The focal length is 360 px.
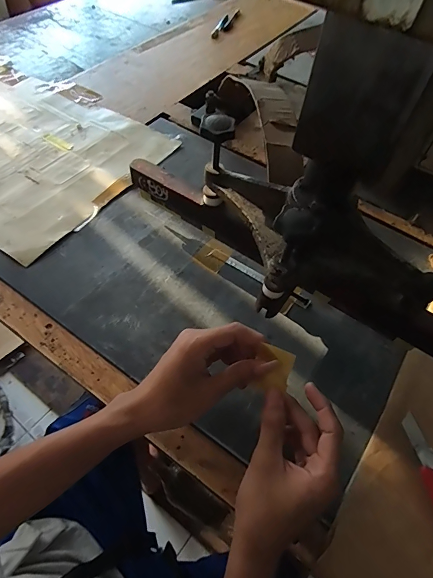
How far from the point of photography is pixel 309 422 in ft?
1.01

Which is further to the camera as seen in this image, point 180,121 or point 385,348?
point 180,121

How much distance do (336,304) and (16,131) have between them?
0.59 metres

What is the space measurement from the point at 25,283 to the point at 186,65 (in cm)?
60.8

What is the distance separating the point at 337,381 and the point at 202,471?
0.17 meters

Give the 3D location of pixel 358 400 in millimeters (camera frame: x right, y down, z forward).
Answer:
(156, 121, 388)

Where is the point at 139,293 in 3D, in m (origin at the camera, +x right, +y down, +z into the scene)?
(-0.096, 0.005, 0.446)

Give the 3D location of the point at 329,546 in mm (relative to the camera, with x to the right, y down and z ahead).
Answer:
(99, 225, 314)

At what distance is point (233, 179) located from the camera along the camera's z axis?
36.6 centimetres

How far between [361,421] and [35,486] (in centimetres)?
31.6

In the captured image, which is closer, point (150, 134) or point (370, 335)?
point (370, 335)

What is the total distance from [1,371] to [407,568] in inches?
51.44

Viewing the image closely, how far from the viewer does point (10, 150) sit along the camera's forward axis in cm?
57.9

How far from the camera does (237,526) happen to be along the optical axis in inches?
11.26

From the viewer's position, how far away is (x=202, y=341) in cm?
30.5

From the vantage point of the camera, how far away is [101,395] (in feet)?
1.25

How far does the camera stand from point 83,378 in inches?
15.32

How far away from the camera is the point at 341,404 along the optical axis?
38.6 cm

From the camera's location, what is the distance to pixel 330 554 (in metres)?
0.31

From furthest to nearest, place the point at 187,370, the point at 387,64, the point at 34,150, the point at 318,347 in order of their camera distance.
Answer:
1. the point at 34,150
2. the point at 318,347
3. the point at 187,370
4. the point at 387,64

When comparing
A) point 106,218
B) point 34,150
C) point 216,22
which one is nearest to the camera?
point 106,218

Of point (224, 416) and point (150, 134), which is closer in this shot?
point (224, 416)

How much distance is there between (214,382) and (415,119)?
429 millimetres
